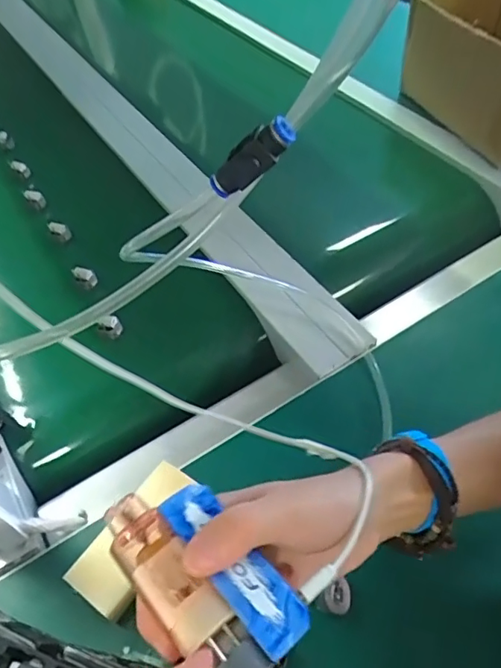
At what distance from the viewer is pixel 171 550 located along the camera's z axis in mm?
221

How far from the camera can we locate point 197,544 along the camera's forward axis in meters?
0.211

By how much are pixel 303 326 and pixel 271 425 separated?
0.124 m

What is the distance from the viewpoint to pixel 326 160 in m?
0.829

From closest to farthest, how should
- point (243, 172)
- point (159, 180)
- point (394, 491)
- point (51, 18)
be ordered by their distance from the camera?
point (243, 172)
point (394, 491)
point (159, 180)
point (51, 18)

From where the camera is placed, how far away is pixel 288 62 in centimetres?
95.8

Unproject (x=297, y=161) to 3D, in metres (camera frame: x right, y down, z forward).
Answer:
(0.080, -0.295, 0.891)

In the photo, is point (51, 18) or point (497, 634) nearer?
point (497, 634)

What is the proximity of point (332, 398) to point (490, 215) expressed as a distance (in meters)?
0.372

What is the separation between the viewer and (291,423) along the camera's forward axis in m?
0.505

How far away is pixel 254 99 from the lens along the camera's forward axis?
113.2cm

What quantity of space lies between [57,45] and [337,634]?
3.749 ft

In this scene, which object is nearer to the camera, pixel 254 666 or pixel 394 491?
pixel 254 666

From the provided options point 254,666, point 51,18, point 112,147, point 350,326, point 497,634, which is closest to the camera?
point 254,666

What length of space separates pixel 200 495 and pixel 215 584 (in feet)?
0.128

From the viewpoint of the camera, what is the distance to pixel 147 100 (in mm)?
1845

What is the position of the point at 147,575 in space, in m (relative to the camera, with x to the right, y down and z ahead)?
(-0.042, 0.100, 0.216)

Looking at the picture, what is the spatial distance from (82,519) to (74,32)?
7.088 ft

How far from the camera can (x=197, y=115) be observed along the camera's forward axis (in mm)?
1640

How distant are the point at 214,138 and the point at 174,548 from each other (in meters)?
1.205

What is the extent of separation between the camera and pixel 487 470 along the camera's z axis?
1.091 feet

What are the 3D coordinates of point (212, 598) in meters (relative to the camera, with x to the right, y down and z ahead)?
(-0.015, 0.106, 0.209)

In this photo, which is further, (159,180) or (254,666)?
(159,180)
